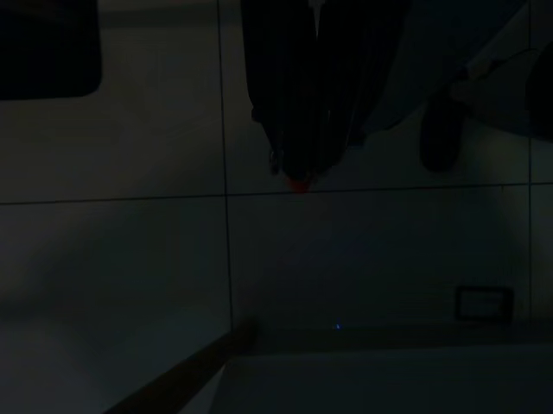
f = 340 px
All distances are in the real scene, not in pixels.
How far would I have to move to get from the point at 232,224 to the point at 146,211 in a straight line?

Around 0.170 metres.

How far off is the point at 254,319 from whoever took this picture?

Around 0.683 metres.

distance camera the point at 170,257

Around 0.674 metres.

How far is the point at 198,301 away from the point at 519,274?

Around 0.633 metres.

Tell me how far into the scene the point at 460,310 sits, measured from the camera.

Around 0.668 metres.

